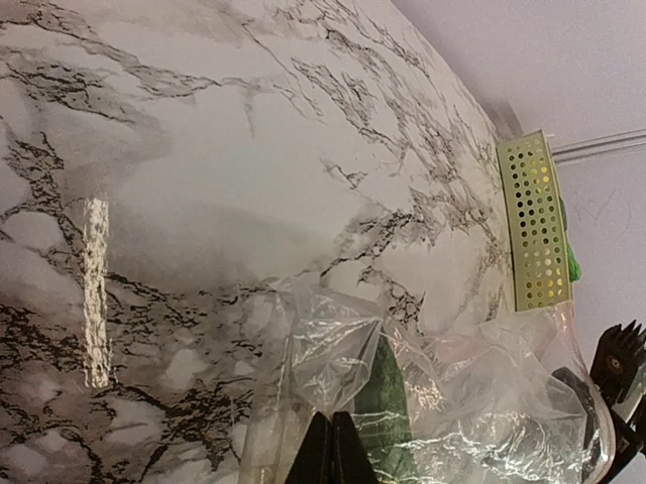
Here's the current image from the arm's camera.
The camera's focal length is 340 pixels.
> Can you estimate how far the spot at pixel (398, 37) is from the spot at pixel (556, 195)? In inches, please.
12.6 in.
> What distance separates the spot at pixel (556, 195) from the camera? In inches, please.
16.0 in.
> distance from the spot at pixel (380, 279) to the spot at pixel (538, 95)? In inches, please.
19.0 in.
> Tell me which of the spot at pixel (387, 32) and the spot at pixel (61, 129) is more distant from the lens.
The spot at pixel (387, 32).
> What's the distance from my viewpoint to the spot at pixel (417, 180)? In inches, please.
9.2 in.
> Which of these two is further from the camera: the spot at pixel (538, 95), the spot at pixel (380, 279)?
The spot at pixel (538, 95).
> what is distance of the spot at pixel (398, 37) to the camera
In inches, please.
10.3 in.
